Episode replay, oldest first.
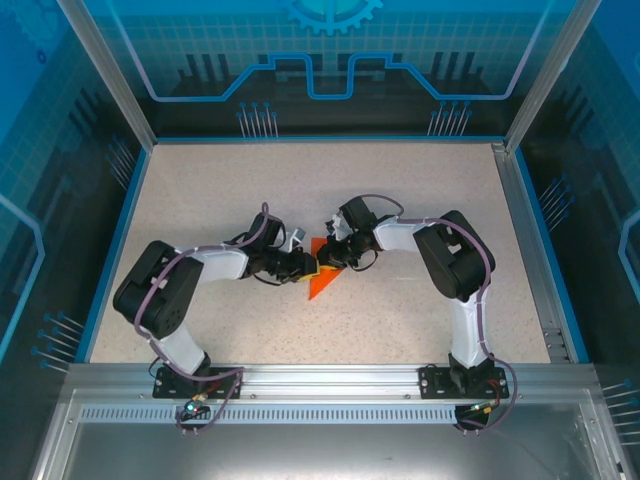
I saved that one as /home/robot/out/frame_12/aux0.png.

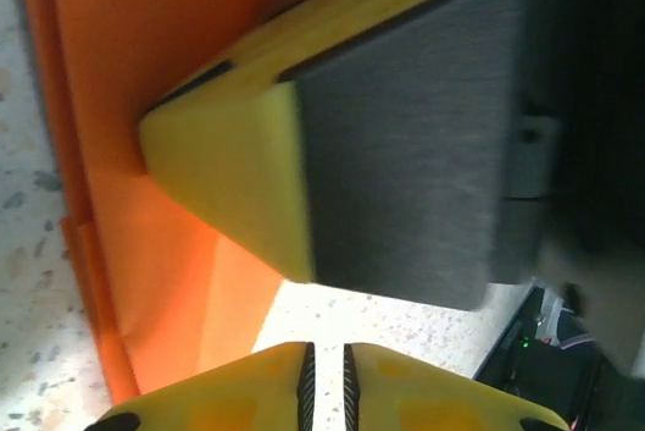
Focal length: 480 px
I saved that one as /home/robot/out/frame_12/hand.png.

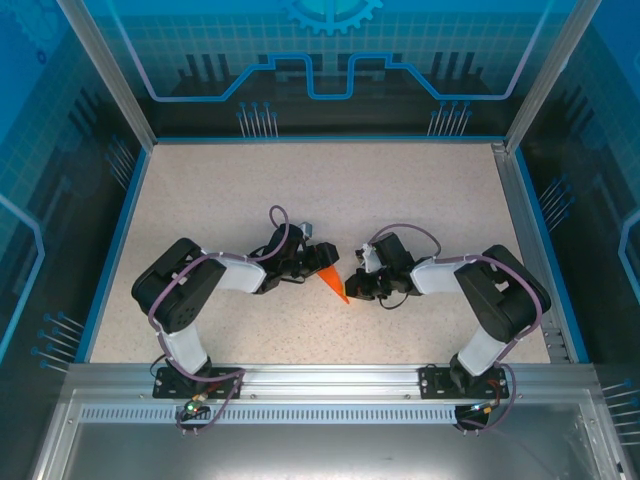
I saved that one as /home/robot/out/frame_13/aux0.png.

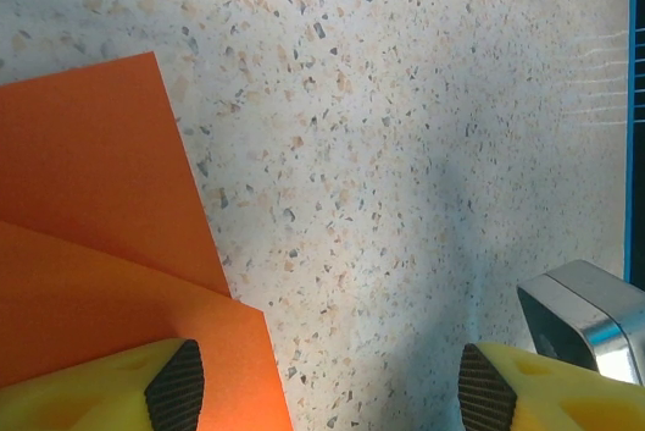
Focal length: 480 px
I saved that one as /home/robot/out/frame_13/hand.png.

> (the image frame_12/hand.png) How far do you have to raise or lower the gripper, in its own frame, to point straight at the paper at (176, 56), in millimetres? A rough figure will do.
53 up
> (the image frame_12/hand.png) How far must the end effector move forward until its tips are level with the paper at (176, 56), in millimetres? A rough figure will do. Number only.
31
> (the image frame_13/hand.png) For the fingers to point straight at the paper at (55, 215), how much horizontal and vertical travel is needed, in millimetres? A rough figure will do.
45 left; 34 up
